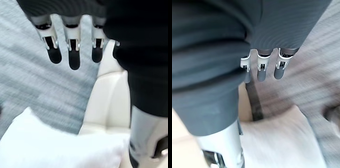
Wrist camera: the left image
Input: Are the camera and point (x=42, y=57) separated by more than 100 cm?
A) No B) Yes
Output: A)
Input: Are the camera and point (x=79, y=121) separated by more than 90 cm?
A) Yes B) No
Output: B)
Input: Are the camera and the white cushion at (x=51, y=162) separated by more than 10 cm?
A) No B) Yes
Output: B)
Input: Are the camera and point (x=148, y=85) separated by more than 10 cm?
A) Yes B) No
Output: B)
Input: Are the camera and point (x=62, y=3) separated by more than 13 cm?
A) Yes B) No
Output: B)
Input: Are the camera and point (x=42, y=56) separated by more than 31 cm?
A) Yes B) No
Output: A)
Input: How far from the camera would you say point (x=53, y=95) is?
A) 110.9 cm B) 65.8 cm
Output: B)
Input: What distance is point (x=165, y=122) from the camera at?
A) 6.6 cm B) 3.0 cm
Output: A)
